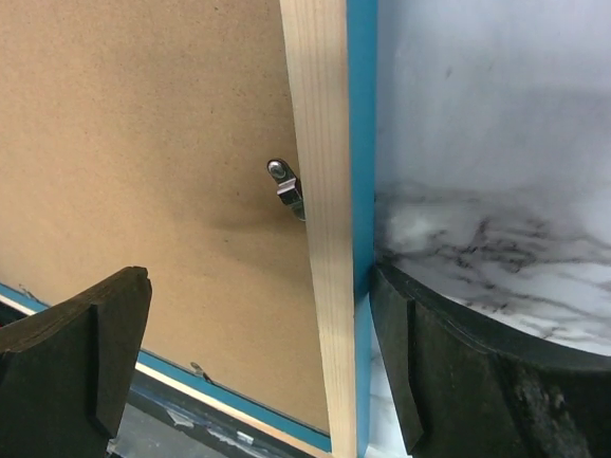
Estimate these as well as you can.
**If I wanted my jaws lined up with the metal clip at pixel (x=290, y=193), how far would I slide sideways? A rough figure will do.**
1 cm right

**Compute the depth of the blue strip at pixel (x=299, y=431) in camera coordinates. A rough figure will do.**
approx. 26 cm

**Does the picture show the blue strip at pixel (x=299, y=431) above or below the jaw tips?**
below

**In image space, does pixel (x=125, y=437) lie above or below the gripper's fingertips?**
below

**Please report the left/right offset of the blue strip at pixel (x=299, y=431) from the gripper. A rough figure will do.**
2 cm right

